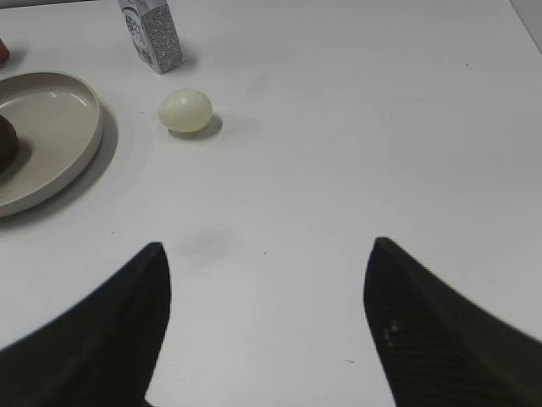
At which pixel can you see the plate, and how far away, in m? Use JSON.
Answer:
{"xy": [51, 111], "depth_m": 0.448}

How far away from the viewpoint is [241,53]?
0.477m

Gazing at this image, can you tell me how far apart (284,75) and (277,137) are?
8.8 centimetres

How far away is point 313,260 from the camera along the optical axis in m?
0.317

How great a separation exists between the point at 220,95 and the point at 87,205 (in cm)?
17.2

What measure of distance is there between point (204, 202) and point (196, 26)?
0.265 meters

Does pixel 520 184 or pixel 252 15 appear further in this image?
pixel 252 15

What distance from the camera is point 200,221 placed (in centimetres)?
35.3

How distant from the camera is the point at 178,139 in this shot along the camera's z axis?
16.17 inches

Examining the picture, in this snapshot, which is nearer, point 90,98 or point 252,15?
point 90,98

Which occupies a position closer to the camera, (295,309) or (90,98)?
(295,309)

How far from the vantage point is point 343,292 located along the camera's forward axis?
301 mm

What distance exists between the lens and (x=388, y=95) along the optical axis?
1.340 feet

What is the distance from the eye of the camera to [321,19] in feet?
1.632

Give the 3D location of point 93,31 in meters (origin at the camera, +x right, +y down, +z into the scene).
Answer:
(-0.231, -0.201, 0.541)

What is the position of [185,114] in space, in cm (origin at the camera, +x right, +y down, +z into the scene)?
(-8.0, -6.8, 38.3)

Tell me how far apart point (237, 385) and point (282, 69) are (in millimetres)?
314

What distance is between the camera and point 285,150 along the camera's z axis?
1.265ft
